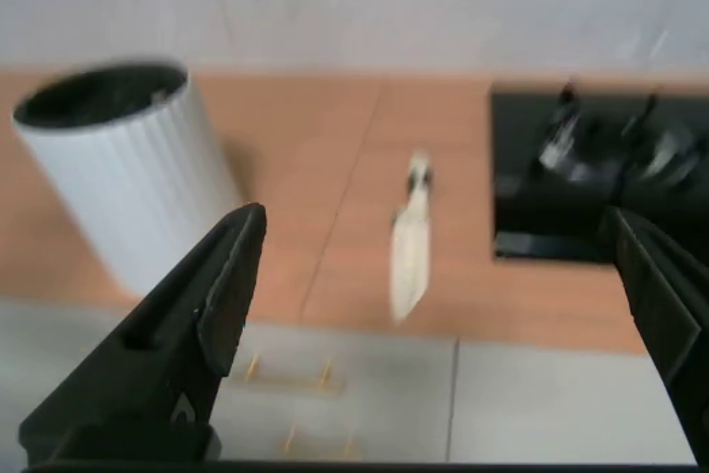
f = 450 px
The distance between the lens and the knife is 516 mm.
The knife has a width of 46 mm.
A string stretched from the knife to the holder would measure 285 mm.
